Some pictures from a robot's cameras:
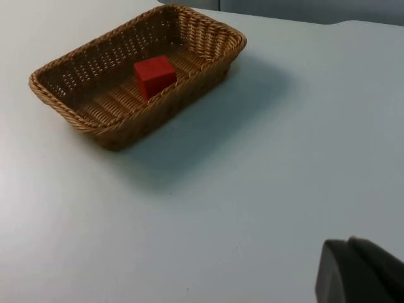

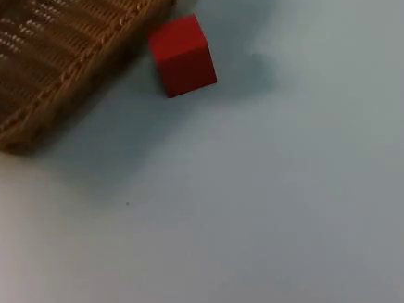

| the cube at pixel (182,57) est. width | 1.9 inches |
